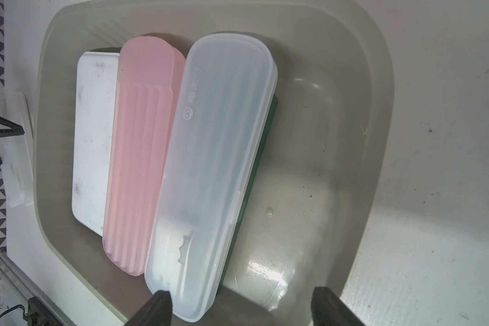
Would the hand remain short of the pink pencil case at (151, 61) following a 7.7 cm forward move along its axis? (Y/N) Y.
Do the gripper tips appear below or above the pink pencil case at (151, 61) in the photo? The gripper tips appear below the pink pencil case at (151, 61) in the photo.
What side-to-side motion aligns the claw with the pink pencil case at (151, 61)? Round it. The side-to-side move that centers the gripper on the pink pencil case at (151, 61) is 3 in to the left.
